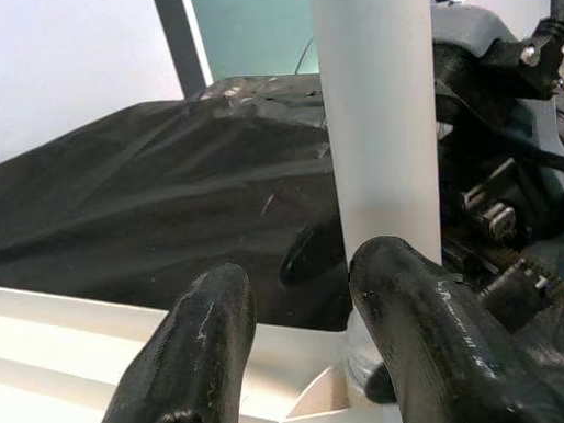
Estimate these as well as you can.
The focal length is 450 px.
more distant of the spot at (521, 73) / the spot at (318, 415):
The spot at (318, 415).
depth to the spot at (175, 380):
6.0 centimeters.
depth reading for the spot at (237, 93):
59.3 centimeters.
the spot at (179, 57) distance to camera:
81.0 centimeters.
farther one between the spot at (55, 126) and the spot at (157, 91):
The spot at (157, 91).
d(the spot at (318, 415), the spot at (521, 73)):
13.4 centimeters.
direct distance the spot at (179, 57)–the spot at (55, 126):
28.6 centimeters.
